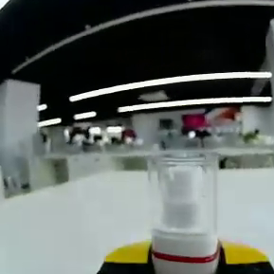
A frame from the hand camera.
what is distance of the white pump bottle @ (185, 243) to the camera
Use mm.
Estimated at 72 mm.
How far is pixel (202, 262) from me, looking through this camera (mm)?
Close to 68 mm.
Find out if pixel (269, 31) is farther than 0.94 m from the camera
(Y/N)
Y
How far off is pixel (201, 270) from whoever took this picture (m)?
Close to 0.068 m.
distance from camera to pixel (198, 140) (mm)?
The depth is 4223 mm.
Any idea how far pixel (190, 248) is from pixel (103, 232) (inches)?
Straight line: 9.6 in.
